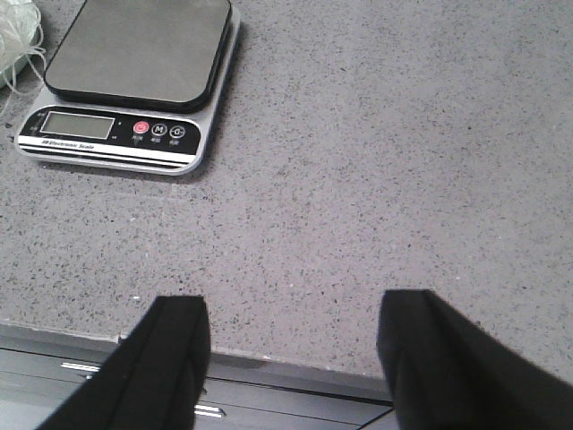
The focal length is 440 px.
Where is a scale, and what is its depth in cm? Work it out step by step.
Pixel: (128, 98)
Endpoints: (46, 70), (221, 90)
Size in pixels = sqrt((221 - 46)^2 + (90 - 70)^2) = 176 px
Real size ≈ 14.2 cm
Depth = focal length * real size / size in pixels = 440 * 14.2 / 176 = 35.5 cm
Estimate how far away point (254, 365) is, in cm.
28.7
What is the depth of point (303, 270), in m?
0.31
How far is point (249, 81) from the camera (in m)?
0.41
